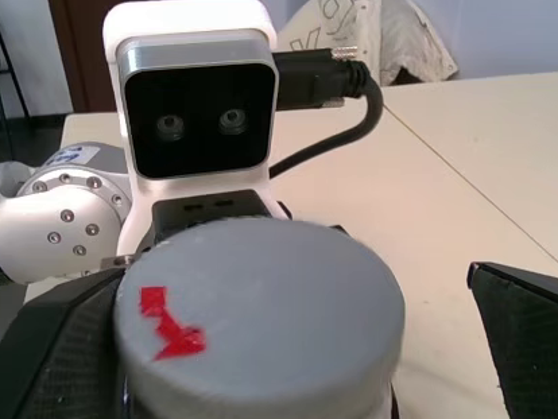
| the grey lid near (264, 305) depth (from camera) | 0.082 metres |
| depth order the spot at (171, 35) vs the spot at (264, 402) - farther | The spot at (171, 35) |
| farther target (the spot at (535, 353), the spot at (73, 255)) | The spot at (73, 255) |
| measured depth of the spot at (30, 218) | 0.230 metres |
| distance from the grey lid near (264, 305) to the spot at (30, 218) | 0.183 metres |
